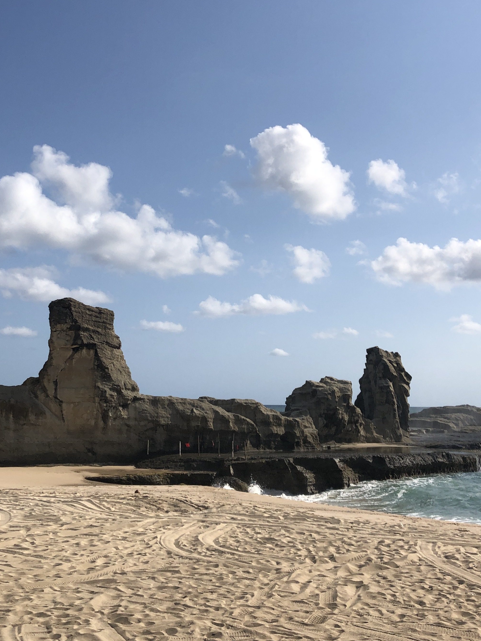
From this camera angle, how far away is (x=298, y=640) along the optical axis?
5.15 meters

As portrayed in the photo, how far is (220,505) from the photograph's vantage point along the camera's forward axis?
13057mm

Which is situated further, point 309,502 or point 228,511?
point 309,502

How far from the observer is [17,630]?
4980mm

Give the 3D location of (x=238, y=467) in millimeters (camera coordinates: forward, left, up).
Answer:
(21742, 141, -5928)

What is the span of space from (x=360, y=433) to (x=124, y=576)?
37116mm

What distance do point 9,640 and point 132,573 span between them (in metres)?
2.31

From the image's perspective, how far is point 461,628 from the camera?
5719mm

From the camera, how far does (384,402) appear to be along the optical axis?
1879 inches

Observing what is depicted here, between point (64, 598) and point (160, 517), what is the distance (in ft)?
17.2

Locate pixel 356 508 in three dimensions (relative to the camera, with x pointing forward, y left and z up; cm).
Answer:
(1631, -342, -559)

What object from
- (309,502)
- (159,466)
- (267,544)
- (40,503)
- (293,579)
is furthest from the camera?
(159,466)

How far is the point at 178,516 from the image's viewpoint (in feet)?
36.7

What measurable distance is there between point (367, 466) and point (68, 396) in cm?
1485

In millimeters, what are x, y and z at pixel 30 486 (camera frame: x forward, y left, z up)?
(15209, 6089, -4810)

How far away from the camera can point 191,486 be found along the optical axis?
703 inches

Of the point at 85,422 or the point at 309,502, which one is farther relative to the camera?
the point at 85,422

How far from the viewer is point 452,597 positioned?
6.68 meters

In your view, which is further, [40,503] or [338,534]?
[40,503]

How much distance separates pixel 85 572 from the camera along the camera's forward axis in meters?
6.87

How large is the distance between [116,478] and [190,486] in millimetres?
2609

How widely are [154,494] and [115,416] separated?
863 cm

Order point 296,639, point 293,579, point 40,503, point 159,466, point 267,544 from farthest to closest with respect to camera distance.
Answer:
1. point 159,466
2. point 40,503
3. point 267,544
4. point 293,579
5. point 296,639
